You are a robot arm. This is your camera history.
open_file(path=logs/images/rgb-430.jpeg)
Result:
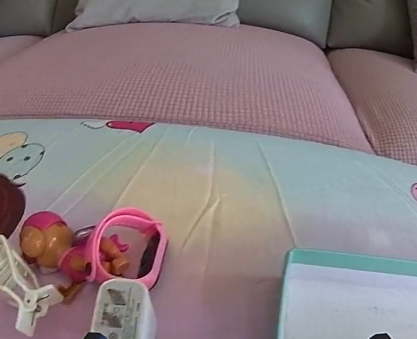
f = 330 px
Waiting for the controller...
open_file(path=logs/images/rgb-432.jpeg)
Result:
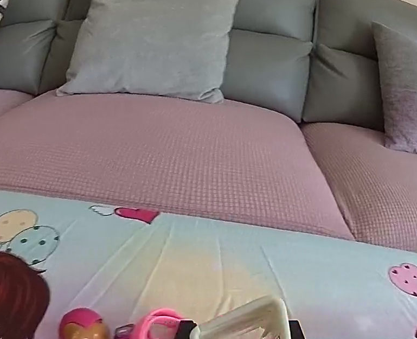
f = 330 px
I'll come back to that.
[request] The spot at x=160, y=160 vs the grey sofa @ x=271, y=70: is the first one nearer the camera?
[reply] yes
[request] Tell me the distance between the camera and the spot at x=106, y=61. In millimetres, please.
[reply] 749
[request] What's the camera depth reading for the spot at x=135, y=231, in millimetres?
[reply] 348
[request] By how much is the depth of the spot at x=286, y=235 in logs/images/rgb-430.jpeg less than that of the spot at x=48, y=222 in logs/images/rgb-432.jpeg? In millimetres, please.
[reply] 103
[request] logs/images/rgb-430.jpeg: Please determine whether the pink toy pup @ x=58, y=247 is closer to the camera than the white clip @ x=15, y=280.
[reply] no
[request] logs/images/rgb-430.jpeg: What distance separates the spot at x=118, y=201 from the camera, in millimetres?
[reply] 261
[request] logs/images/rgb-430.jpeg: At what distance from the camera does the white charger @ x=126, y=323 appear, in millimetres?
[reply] 147
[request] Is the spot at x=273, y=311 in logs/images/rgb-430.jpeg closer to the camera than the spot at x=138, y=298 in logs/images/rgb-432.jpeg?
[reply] yes
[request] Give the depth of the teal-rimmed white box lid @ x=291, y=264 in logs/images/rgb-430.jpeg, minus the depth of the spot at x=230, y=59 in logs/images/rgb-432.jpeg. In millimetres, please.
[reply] -673
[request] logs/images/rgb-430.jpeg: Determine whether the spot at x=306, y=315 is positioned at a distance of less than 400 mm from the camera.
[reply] yes
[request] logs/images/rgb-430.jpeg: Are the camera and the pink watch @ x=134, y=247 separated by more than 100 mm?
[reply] yes
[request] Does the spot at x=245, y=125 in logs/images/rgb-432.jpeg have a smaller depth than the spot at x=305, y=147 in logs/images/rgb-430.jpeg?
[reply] no
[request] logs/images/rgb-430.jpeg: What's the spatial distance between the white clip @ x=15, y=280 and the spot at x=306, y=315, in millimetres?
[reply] 175
